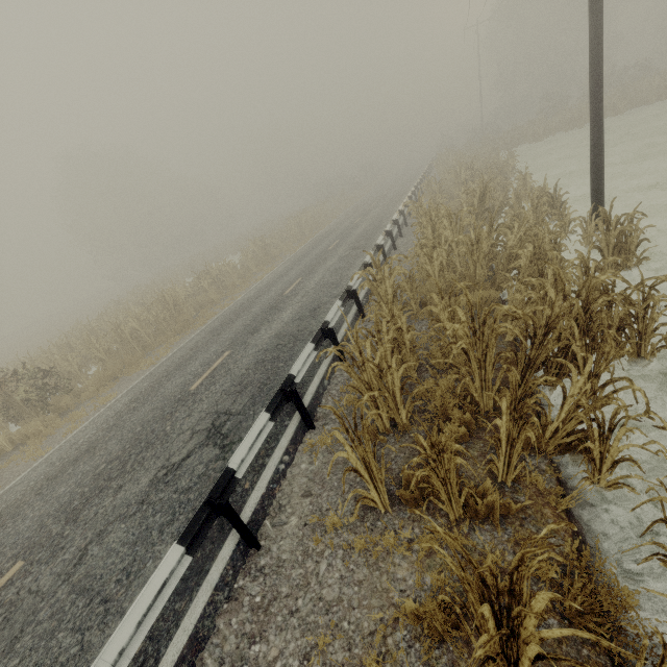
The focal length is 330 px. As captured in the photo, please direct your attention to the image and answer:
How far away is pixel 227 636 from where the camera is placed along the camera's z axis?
3.38 meters

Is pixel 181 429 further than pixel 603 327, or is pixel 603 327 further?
pixel 181 429

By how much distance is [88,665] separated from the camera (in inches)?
136

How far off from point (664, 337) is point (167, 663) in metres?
6.88

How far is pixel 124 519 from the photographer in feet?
16.8

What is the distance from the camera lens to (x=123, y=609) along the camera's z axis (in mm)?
3867

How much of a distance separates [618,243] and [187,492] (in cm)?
911

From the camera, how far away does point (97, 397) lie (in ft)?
36.9

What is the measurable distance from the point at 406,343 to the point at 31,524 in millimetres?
7310

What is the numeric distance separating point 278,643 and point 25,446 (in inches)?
416

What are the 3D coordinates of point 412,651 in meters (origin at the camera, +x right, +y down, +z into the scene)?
(0.66, 2.67, 2.80)

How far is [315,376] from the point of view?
23.0 ft

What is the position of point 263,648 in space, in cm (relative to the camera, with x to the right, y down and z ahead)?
(-68, 303, 321)

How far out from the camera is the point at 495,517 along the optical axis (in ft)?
11.2

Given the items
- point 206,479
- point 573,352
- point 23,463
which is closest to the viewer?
point 573,352

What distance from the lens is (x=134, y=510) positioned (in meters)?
5.23

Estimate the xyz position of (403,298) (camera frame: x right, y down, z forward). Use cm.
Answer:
(152, -75, 719)

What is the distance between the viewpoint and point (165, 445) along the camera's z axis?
6.56 m

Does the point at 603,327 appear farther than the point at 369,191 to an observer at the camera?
No

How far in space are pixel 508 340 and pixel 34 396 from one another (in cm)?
1458

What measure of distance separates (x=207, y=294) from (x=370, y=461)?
16683 mm

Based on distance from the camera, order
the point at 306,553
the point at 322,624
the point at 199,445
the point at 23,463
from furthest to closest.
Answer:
the point at 23,463, the point at 199,445, the point at 306,553, the point at 322,624

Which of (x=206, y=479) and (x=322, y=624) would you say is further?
(x=206, y=479)
